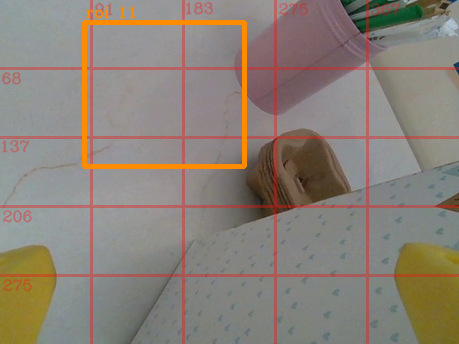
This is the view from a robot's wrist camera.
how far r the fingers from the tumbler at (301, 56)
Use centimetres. 32.0
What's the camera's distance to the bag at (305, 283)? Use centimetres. 15.9
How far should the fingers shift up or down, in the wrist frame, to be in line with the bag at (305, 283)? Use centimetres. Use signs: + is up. -5.9
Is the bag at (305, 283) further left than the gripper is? No.
